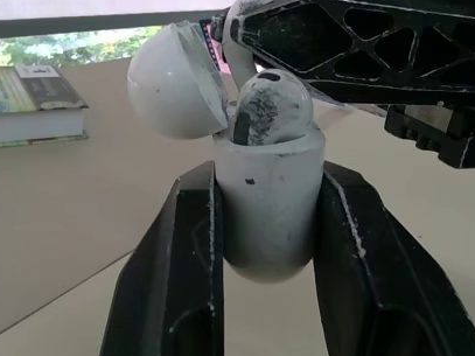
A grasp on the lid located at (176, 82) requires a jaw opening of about 1.7 cm.
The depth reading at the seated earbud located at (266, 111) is 8.0 cm.
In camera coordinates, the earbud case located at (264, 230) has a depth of 8.0 cm.
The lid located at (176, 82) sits 7.7 cm from the camera.
